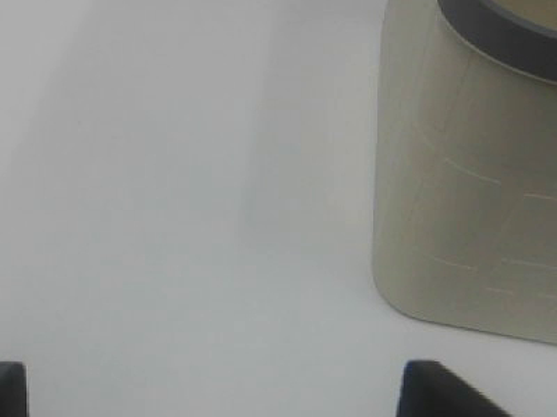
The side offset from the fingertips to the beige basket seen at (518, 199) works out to 0.15 m right.
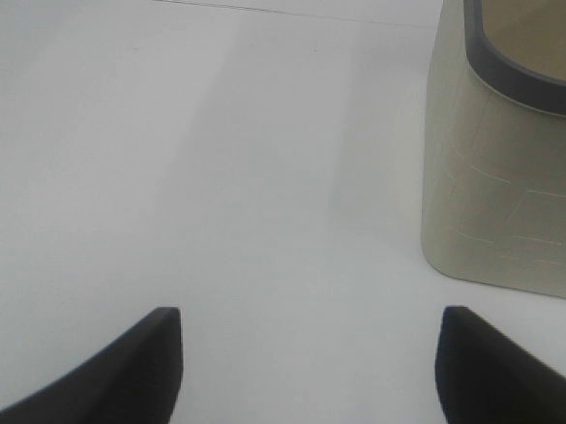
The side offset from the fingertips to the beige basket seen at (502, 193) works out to 0.14 m right.
